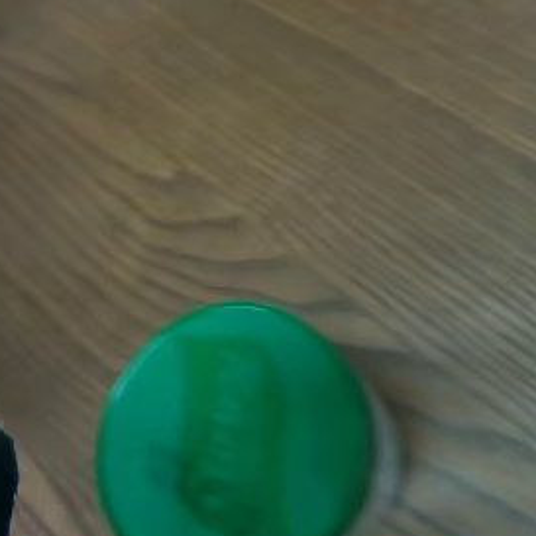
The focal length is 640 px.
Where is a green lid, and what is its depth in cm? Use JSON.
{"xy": [236, 440], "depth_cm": 14.6}
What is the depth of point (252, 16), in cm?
31.3
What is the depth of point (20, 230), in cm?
28.6
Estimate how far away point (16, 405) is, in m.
0.25
